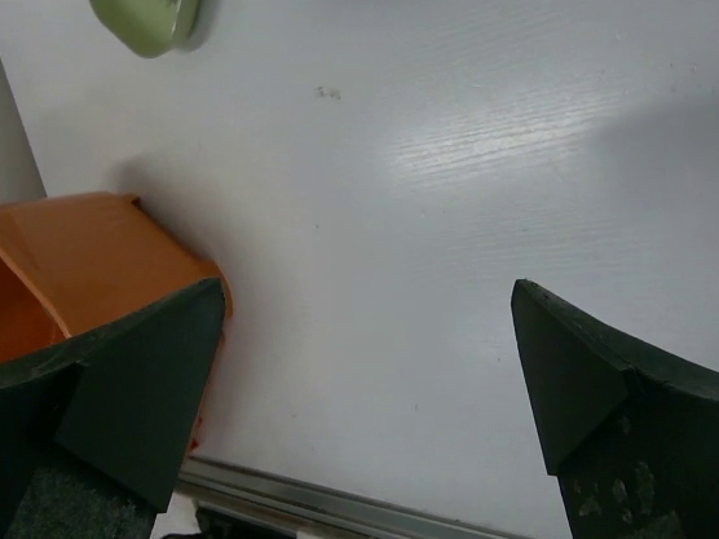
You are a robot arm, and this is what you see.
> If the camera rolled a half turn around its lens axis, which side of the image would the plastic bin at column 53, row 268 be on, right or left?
right
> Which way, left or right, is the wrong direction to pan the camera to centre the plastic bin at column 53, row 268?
right
